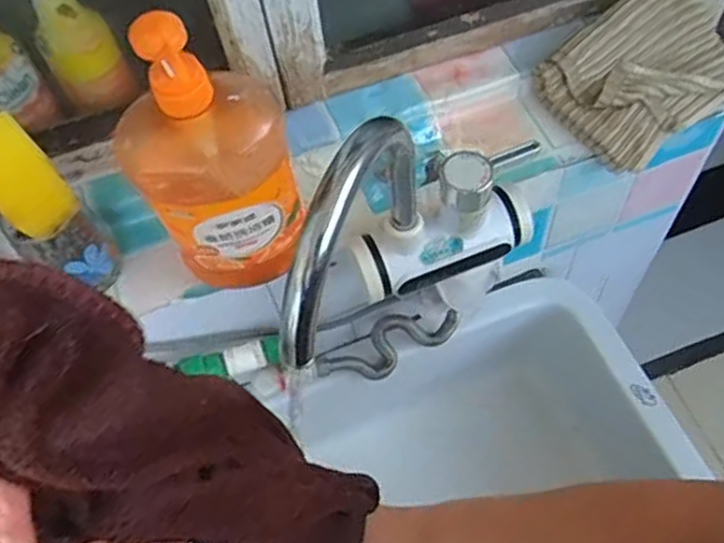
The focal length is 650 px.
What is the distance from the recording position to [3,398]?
155mm

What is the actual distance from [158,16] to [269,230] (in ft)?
0.65

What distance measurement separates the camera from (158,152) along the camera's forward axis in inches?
18.09

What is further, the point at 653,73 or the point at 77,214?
the point at 653,73

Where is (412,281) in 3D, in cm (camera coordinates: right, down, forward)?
(4.6, 0.9, 59.2)

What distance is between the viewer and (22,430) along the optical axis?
153 mm

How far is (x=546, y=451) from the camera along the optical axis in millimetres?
921

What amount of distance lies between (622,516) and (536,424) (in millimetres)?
541

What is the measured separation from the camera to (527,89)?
2.259ft

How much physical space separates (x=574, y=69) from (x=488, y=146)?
116 millimetres

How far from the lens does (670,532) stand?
0.37m

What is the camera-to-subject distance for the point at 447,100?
0.68 meters

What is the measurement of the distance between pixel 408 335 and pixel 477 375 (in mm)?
208

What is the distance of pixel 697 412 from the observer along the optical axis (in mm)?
1428

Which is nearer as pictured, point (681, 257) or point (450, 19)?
point (450, 19)

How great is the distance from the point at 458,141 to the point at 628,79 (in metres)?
0.18

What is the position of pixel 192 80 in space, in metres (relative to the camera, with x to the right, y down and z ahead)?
(-0.107, -0.122, 0.420)

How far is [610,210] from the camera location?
30.76 inches

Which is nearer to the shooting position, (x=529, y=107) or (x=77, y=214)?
(x=77, y=214)

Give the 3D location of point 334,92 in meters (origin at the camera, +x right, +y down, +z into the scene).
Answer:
(-0.028, -0.188, 0.686)

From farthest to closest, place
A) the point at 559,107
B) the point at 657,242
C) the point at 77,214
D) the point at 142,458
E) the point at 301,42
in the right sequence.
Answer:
the point at 657,242, the point at 559,107, the point at 301,42, the point at 77,214, the point at 142,458

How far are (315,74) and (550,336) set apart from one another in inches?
19.39

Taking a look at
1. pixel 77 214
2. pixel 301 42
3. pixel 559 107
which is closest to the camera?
pixel 77 214
